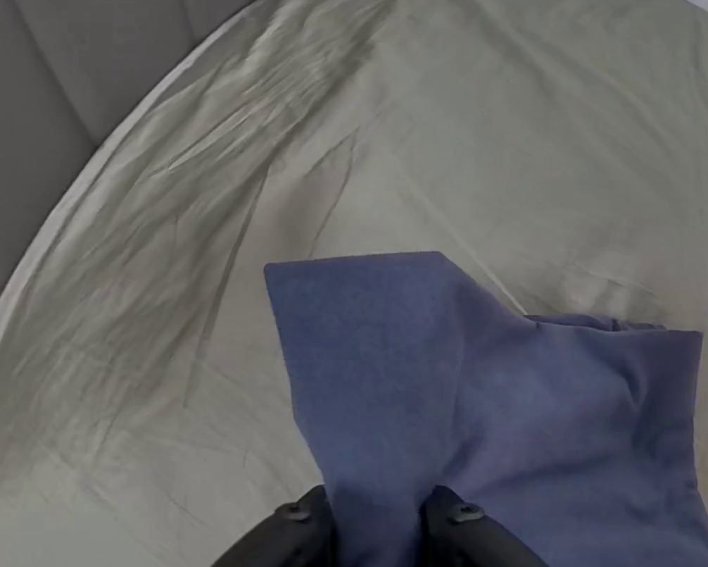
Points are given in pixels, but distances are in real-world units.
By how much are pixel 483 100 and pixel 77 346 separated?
35.5 cm

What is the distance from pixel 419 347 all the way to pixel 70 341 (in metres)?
0.236

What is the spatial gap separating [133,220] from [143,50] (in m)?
0.191

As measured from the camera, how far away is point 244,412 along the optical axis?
0.647 ft

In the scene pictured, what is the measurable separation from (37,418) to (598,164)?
1.452 feet

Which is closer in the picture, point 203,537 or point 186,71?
point 203,537

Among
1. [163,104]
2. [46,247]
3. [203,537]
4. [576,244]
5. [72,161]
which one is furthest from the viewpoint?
[163,104]

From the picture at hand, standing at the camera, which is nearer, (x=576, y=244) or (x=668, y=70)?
(x=576, y=244)

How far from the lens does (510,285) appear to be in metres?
0.224

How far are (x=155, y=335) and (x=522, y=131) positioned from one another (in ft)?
0.982

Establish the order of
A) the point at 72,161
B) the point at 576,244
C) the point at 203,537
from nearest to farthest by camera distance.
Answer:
the point at 203,537 < the point at 576,244 < the point at 72,161

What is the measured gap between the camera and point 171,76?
13.92 inches

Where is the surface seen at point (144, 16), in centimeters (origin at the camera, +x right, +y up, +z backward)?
(-20.1, 25.5, -29.4)

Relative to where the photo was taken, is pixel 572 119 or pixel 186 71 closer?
pixel 572 119

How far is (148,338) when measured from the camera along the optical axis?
220mm

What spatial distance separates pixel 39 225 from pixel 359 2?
0.406 m

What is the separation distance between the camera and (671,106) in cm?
30.9

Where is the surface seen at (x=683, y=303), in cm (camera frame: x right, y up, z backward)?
(22.5, -0.9, -21.1)

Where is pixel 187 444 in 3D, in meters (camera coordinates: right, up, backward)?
(-0.090, -0.083, -0.190)

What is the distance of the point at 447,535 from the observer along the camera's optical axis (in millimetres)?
73

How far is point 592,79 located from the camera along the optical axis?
0.321 m

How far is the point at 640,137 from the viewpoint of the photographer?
0.283 meters

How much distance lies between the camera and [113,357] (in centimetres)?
21.6
